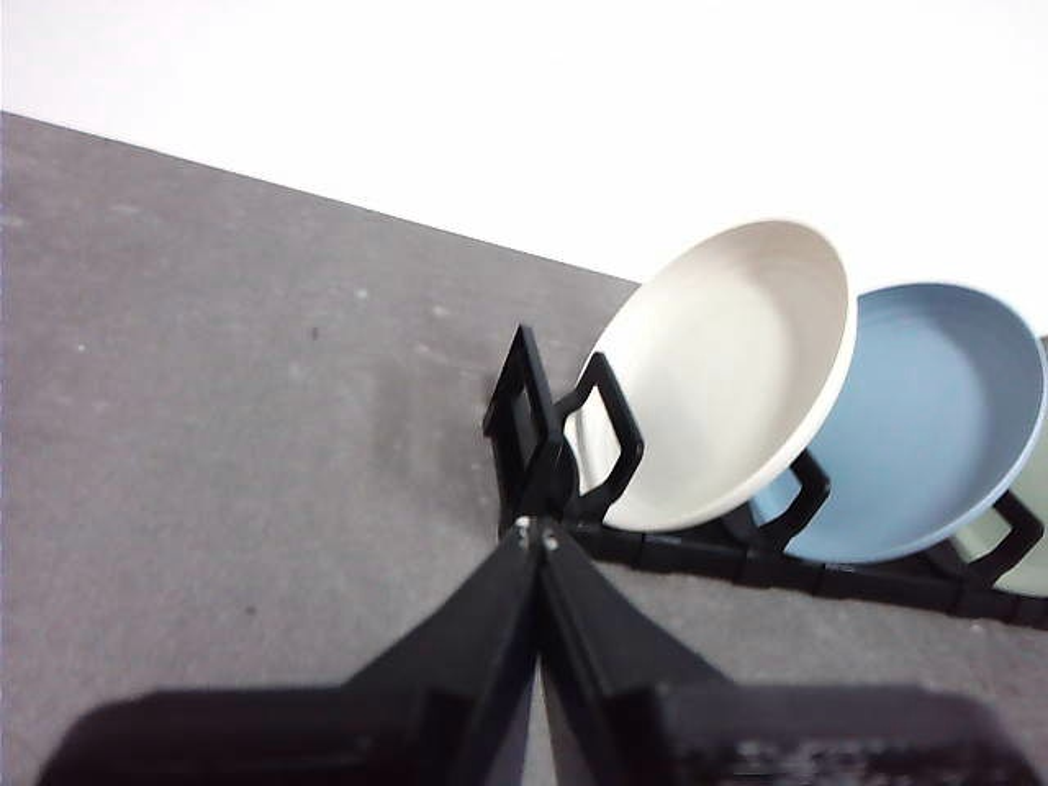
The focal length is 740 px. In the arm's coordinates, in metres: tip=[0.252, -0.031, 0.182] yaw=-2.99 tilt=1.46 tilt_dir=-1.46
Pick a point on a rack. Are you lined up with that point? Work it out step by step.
Rack: at (557, 429)
Going straight down, the gripper lands: below the image
Error right in the image ≈ 0.043 m
Error up in the image ≈ 0.217 m
Image right, in the arm's axes = (cos(yaw), sin(yaw)) = (cos(-2.99), sin(-2.99)) = (-0.989, -0.151)
Image up, in the arm's axes = (-sin(yaw), cos(yaw)) = (0.151, -0.989)
Move = error right × image right + error up × image up = 0.043 × (-0.989, -0.151) + 0.217 × (0.151, -0.989) = (-0.010, -0.221) m
Goal = tip + move = (0.252, -0.031) + (-0.010, -0.221) = (0.242, -0.252) m
Length of the move = √((-0.010)² + (-0.221)²) = 0.221 m
Lined up (within 0.02 m)? 0.221 ≥ 0.02, so no
